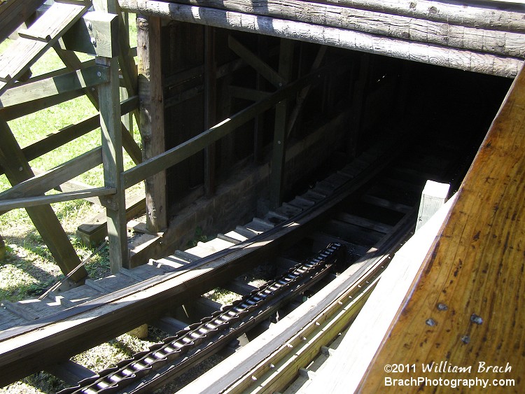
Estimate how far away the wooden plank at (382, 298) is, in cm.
81.2
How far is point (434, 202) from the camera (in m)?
2.145
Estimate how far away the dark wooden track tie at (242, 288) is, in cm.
517.2
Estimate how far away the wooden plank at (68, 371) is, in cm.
358.2
